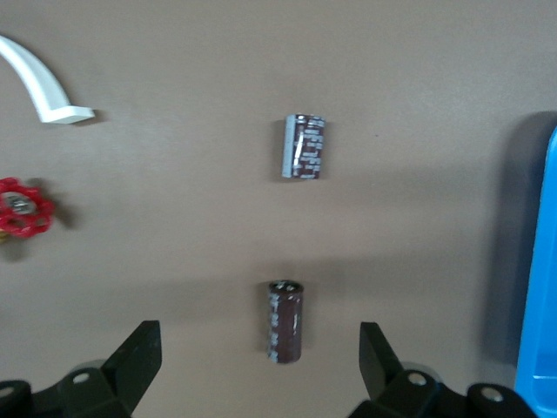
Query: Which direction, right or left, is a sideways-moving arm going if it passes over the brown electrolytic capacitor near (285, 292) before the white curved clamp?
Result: left
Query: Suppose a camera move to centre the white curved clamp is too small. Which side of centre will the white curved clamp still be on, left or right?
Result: left
